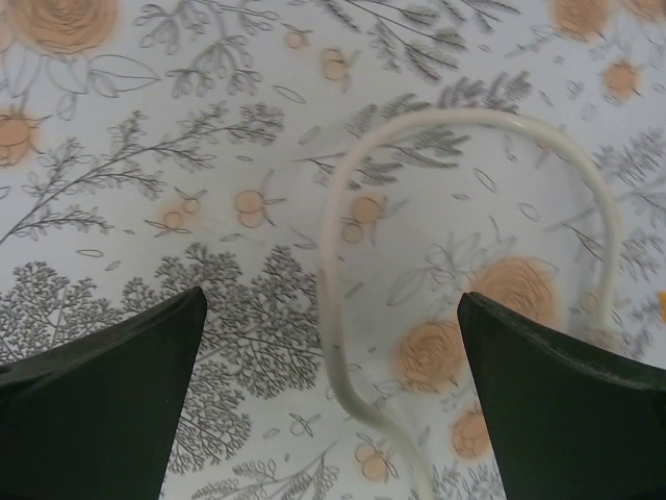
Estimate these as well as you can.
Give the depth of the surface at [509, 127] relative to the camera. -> 18.2 cm
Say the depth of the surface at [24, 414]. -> 6.5 cm
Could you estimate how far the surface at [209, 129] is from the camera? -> 16.4 cm
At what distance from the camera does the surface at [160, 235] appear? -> 16.0 cm
